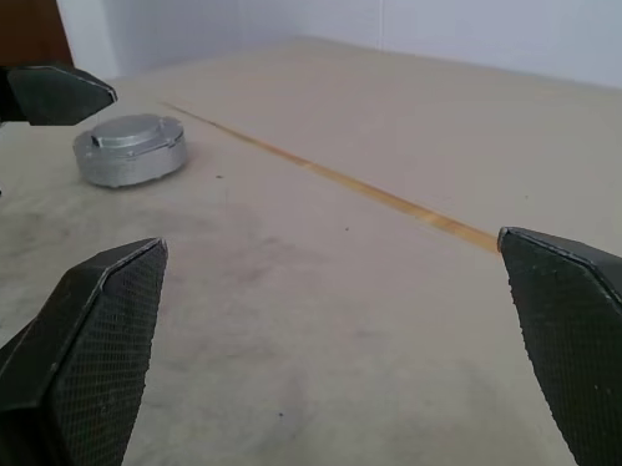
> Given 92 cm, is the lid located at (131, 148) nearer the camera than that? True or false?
True.
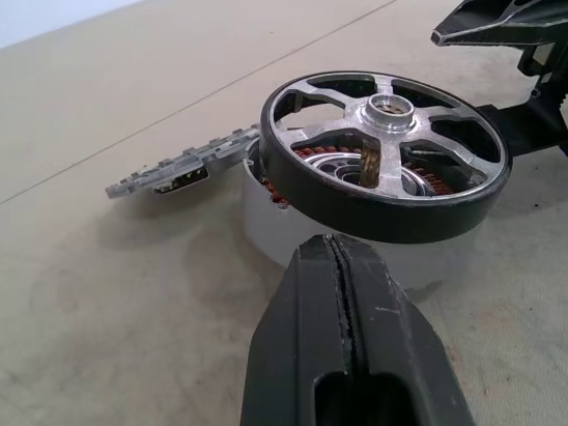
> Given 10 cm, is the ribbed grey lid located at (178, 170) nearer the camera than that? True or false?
False.
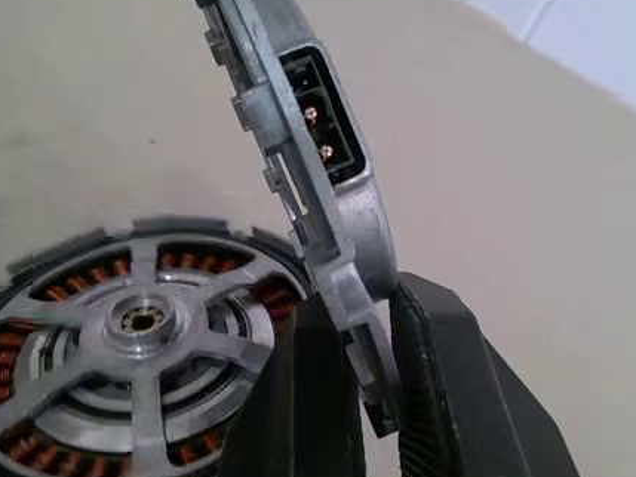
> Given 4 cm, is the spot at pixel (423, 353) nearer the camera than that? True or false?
False.
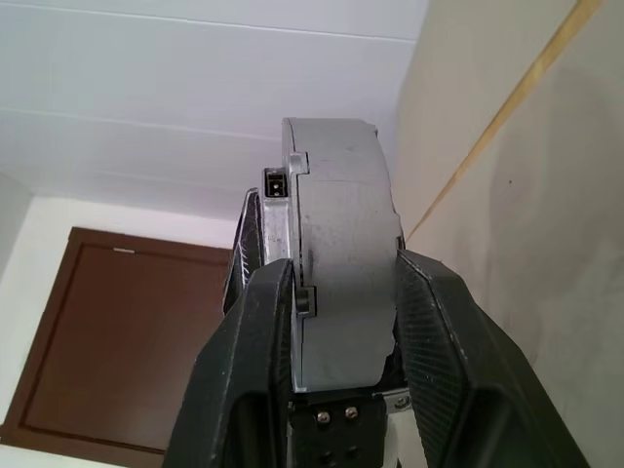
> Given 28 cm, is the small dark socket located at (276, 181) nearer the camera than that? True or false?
True.
